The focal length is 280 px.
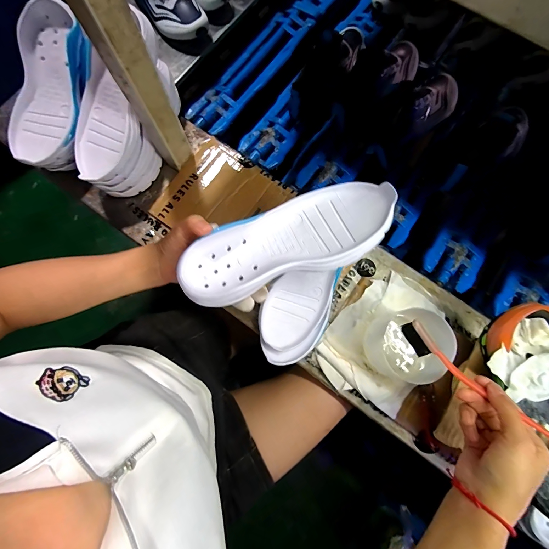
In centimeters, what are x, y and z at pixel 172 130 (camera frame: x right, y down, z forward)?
(-15.6, -22.1, 42.8)

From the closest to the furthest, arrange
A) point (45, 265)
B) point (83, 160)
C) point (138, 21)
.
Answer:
1. point (45, 265)
2. point (138, 21)
3. point (83, 160)

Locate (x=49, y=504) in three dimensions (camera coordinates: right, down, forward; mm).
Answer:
(-132, 135, 163)

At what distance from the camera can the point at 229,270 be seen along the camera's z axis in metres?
0.306

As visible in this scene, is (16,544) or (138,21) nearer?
(16,544)

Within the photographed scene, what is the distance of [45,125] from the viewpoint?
0.445 m

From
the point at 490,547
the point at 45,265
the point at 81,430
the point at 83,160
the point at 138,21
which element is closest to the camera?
the point at 81,430

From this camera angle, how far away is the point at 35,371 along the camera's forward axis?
20.9 cm

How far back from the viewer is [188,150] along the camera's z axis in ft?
1.588

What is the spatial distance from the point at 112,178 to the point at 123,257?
0.163 meters

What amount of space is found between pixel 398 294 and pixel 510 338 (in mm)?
147

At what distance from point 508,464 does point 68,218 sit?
162.2 centimetres

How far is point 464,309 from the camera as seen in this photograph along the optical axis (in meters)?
0.455

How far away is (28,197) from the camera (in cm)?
131.8

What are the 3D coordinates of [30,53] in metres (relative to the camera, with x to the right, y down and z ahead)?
(-0.368, -0.334, 0.422)

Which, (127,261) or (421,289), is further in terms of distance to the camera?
(421,289)

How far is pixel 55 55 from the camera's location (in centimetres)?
43.5

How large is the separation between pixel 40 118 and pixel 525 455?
0.746 metres

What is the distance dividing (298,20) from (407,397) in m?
0.817

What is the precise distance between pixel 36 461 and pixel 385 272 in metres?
0.457

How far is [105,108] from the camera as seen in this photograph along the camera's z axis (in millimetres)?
424

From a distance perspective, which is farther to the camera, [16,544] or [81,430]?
[81,430]

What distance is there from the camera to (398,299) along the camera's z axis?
44.3 cm
